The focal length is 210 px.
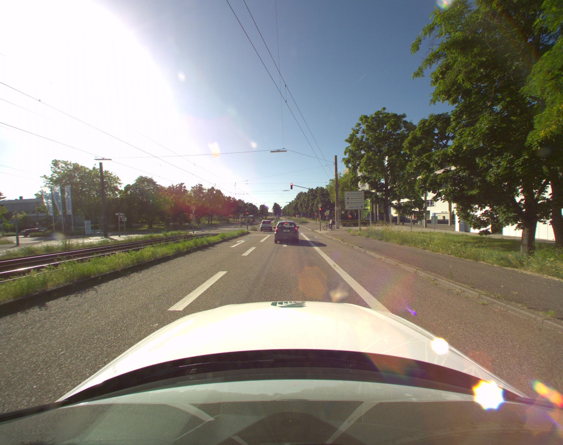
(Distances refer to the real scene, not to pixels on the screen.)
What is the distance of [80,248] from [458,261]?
63.0 ft

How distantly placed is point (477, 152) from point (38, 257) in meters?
18.9

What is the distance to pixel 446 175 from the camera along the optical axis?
8.26 meters

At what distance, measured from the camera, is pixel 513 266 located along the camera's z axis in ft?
20.3

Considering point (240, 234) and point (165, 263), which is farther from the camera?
point (240, 234)

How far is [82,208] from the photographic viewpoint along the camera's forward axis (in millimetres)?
48769

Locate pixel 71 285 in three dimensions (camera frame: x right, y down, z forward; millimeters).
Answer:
(-4828, 1426, 4755)

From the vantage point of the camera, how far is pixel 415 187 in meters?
9.88

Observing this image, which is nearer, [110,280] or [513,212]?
[110,280]

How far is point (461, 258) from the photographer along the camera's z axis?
24.9ft

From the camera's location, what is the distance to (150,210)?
46.7 meters

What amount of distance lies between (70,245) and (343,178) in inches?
2602

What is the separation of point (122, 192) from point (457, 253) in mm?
72657

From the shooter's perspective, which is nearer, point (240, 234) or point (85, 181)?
point (240, 234)

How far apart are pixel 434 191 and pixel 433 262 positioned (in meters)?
4.49

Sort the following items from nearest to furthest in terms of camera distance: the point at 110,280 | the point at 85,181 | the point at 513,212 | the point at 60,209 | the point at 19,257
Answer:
the point at 110,280 → the point at 513,212 → the point at 19,257 → the point at 60,209 → the point at 85,181

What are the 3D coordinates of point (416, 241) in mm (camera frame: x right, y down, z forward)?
(6866, 1023, 11066)

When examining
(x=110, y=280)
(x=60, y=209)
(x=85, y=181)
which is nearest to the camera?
(x=110, y=280)

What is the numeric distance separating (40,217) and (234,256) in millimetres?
83712

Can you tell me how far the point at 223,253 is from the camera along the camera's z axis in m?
10.00

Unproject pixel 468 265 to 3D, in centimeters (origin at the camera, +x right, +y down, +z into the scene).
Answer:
(555, 133, 639)

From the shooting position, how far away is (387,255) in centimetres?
833

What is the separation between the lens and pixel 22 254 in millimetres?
10456
